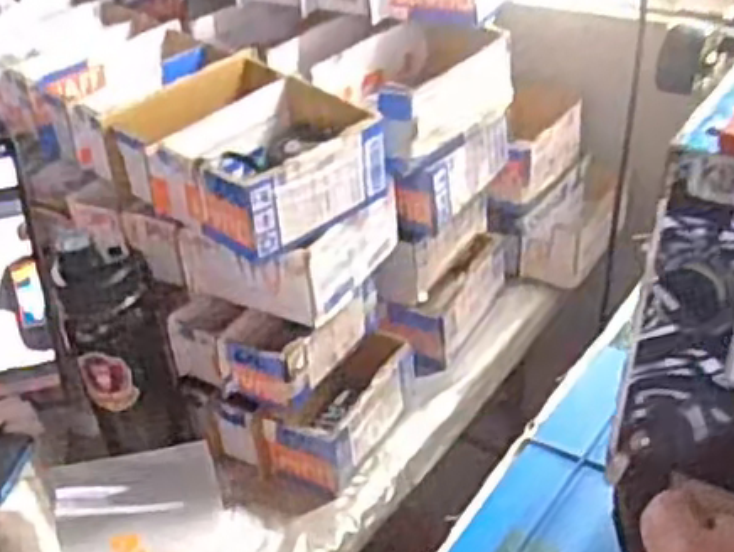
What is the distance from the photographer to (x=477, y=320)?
1.166 m

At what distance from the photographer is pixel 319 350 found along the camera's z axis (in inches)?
36.88

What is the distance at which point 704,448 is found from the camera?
421 mm

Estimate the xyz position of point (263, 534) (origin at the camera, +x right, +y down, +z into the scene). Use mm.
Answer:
(-97, 242, 937)

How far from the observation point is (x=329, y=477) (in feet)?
3.162

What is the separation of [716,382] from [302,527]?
0.600 meters

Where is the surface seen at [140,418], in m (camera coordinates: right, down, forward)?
(-0.204, 0.130, 0.919)

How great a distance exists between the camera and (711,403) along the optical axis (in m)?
0.410

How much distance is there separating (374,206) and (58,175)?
334 millimetres

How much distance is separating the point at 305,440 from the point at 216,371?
0.106m

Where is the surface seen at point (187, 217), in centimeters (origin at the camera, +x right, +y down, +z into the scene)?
(-15.6, -4.9, 90.6)

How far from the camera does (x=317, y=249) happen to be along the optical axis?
885 mm

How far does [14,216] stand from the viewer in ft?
3.219

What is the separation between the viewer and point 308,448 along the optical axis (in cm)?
94.7

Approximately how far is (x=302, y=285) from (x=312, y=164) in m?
0.106

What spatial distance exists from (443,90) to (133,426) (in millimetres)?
416

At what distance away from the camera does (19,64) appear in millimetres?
1109
